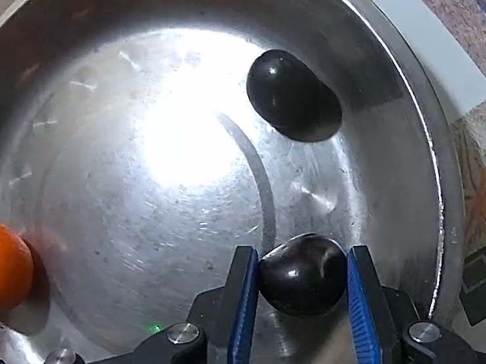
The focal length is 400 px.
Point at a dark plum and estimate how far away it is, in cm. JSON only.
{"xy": [282, 92], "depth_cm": 13.3}
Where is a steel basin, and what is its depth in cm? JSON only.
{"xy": [403, 46], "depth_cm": 12.0}
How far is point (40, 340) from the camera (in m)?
0.14
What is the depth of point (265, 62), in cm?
13.4
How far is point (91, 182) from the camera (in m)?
0.16
